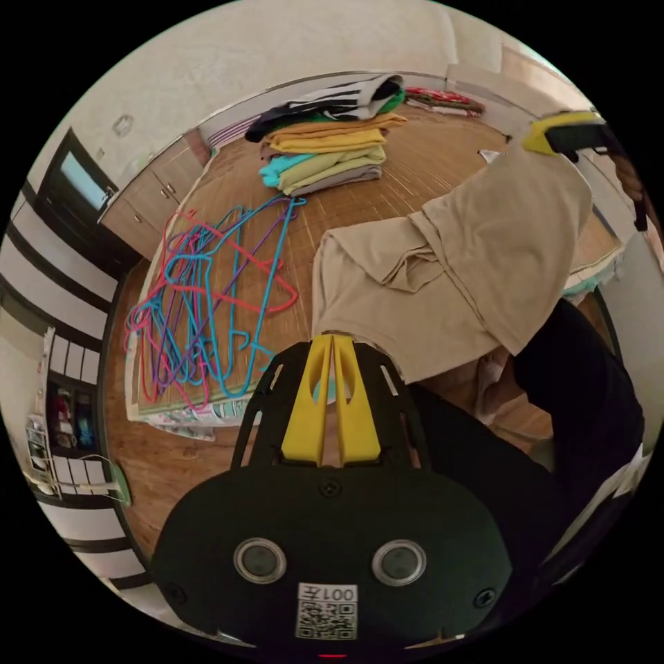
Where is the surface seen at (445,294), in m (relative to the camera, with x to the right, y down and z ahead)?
(0.156, -0.060, 0.246)

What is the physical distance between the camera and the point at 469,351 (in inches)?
8.60

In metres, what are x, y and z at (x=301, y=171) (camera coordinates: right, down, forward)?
(-0.076, -0.383, 0.348)

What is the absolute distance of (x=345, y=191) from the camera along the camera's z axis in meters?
0.39

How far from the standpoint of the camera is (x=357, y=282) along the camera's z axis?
0.877ft

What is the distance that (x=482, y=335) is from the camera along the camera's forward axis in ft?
0.72

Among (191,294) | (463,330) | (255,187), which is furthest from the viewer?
(255,187)

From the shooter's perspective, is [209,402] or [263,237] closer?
[209,402]

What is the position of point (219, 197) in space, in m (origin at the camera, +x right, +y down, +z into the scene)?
(-0.441, -0.535, 0.551)

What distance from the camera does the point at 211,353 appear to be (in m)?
0.30

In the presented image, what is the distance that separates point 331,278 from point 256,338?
14.1 cm

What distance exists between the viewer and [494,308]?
220mm

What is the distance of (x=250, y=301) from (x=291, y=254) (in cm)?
11.8

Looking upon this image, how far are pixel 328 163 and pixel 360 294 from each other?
360 mm

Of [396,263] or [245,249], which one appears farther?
[245,249]

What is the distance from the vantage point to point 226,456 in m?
0.83

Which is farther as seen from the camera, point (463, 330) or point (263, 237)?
point (263, 237)

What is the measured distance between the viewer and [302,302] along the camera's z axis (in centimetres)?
30.3

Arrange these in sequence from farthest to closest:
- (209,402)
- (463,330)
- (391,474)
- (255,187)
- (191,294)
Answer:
(255,187)
(191,294)
(209,402)
(463,330)
(391,474)

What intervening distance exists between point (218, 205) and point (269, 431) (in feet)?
2.56

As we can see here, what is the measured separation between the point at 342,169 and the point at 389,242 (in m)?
0.28

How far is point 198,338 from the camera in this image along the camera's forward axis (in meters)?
0.30

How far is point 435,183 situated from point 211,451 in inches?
58.73
